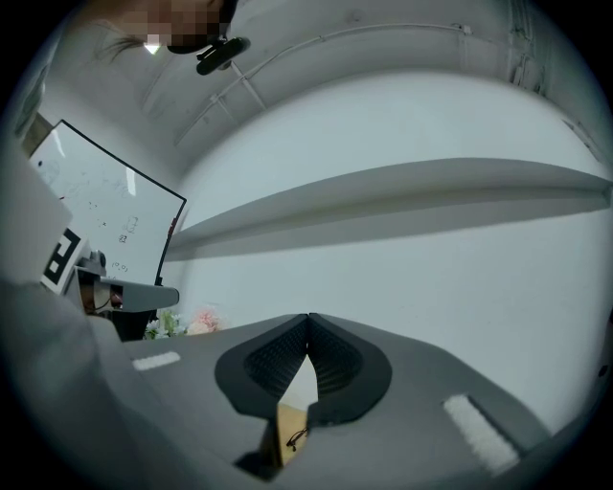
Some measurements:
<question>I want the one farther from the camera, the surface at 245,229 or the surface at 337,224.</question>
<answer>surface at 245,229</answer>
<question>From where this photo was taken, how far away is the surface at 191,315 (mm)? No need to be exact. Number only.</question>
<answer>658</answer>
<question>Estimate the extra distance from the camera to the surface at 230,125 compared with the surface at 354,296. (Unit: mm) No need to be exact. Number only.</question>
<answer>1045</answer>
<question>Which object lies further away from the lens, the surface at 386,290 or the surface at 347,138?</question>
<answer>surface at 347,138</answer>
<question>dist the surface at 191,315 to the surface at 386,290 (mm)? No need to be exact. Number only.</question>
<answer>996</answer>
